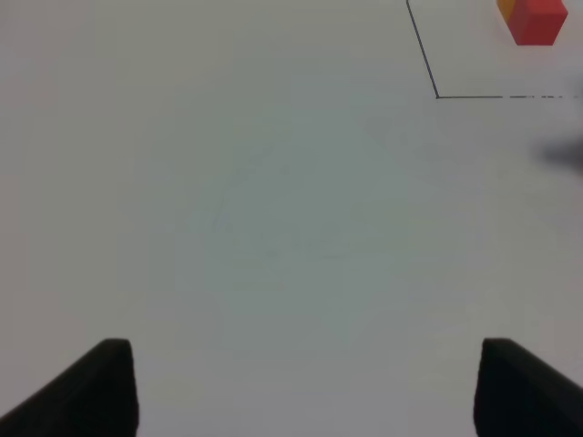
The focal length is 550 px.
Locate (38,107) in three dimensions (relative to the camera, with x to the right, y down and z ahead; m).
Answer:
(-0.225, -0.100, 0.487)

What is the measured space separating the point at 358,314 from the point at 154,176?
0.20 metres

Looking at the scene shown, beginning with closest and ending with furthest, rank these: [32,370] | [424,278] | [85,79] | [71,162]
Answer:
[32,370]
[424,278]
[71,162]
[85,79]

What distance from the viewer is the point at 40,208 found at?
42.2 centimetres

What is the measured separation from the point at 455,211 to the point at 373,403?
17.5cm

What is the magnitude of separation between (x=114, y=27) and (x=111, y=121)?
13.7cm

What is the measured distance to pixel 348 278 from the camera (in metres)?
0.40

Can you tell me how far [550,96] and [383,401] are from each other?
355 mm

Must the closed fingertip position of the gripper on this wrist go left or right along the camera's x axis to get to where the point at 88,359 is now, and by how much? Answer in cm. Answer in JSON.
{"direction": "left", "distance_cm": 4.4}

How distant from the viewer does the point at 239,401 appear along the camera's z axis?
34.2 cm

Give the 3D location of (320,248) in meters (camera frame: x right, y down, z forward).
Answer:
(0.018, 0.020, 0.414)

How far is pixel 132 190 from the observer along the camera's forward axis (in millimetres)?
438

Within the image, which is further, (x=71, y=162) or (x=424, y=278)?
(x=71, y=162)

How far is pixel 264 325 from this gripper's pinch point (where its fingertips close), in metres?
0.26

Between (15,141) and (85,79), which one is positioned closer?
(15,141)

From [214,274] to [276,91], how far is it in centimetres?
20.6

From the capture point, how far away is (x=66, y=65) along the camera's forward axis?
1.720 ft

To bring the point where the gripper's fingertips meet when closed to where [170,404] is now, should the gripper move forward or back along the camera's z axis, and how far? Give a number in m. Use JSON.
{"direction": "forward", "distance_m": 0.215}

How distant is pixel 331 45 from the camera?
56.6 centimetres

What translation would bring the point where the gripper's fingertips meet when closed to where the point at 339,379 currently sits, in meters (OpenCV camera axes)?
(0.024, 0.070, 0.230)

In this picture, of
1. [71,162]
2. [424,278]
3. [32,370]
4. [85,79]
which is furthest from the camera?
[85,79]

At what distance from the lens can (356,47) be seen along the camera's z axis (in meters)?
0.57

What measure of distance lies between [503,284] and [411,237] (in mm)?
74

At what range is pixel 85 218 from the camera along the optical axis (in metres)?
0.42

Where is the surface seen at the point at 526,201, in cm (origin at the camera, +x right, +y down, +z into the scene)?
(18.8, -1.7, 45.3)

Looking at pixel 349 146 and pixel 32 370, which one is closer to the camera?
pixel 32 370

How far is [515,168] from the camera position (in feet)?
1.56
